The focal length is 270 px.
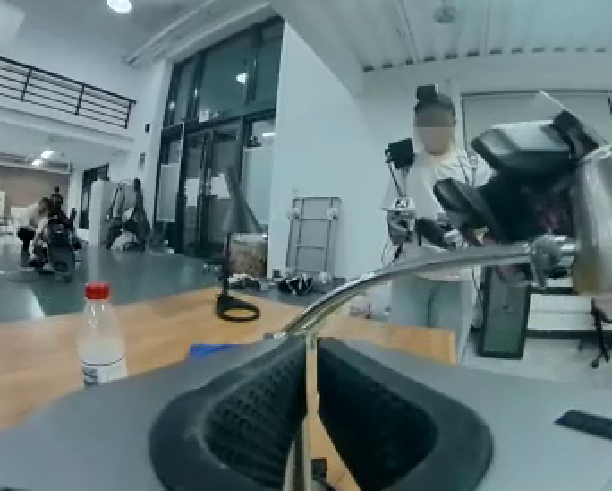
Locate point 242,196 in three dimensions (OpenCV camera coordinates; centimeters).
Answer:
(-22.5, -17.1, 92.5)

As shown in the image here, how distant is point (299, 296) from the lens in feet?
9.65

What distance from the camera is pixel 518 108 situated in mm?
2199

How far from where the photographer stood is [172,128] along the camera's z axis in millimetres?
4809

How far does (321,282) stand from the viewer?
3.00m

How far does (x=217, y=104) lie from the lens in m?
4.30

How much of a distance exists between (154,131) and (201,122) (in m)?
1.26

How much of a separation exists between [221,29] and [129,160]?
10.837 ft

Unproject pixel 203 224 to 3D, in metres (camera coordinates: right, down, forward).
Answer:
(-1.821, -0.338, 4.614)

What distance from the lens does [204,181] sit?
178.64 inches

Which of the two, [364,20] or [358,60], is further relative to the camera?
[358,60]

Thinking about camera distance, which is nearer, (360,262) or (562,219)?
(562,219)

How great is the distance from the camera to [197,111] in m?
4.55

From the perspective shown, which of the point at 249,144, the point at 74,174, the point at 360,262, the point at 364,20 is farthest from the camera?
the point at 74,174

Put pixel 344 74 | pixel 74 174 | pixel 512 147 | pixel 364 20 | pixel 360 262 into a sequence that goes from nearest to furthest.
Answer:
pixel 512 147, pixel 364 20, pixel 344 74, pixel 360 262, pixel 74 174

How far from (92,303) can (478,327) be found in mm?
2860

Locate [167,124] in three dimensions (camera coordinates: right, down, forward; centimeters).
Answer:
(-295.2, -247.4, 497.2)

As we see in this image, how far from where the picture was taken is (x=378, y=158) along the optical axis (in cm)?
284.7

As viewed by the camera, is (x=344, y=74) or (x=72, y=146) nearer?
(x=344, y=74)

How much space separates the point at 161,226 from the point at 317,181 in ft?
11.97

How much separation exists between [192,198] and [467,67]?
471.8 cm

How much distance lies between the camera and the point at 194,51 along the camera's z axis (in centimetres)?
444.7

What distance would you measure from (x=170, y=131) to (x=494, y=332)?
6085mm
